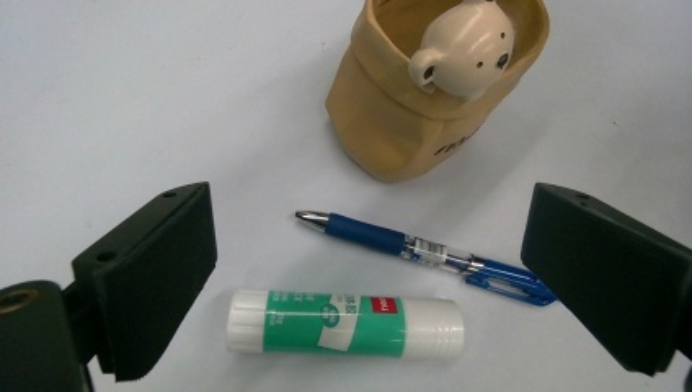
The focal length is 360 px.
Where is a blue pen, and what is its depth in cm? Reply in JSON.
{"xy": [496, 276], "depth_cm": 17.5}
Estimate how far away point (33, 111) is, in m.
0.177
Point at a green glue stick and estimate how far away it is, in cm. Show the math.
Pixel: (284, 322)
Opposite edges: (229, 320), (462, 329)
Size in pixels = sqrt((462 - 229)^2 + (329 - 320)^2) = 233 px
Physical size ≈ 9.4 cm
Distance from the camera = focal length * physical size / size in pixels = 360 * 9.4 / 233 = 14.5 cm
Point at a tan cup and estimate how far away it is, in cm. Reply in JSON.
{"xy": [402, 126], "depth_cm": 14.7}
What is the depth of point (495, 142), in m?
0.212
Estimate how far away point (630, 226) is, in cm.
7.2
